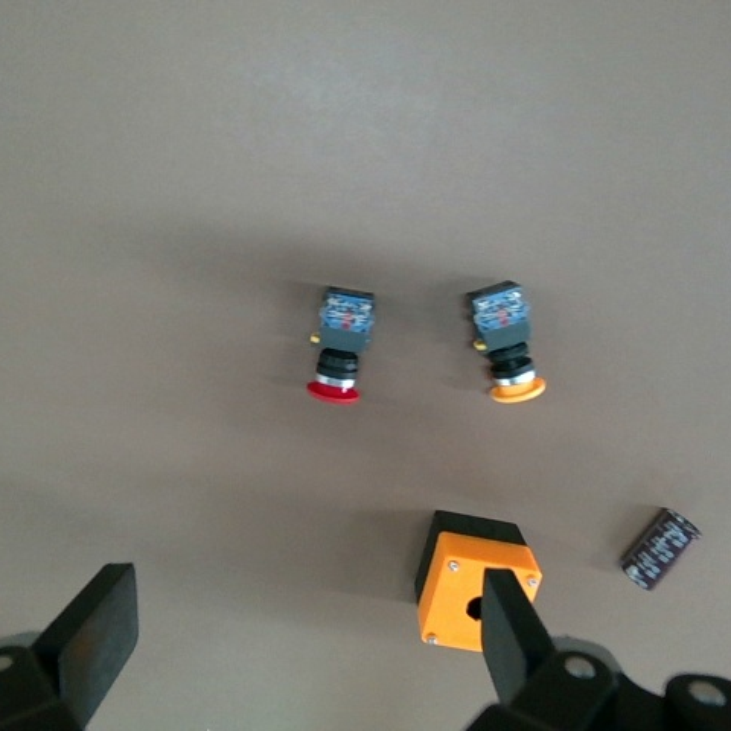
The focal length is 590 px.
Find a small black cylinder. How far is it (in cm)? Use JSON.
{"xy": [660, 549], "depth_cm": 46.0}
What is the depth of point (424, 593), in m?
0.45
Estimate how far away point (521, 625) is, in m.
0.12
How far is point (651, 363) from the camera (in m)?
0.43
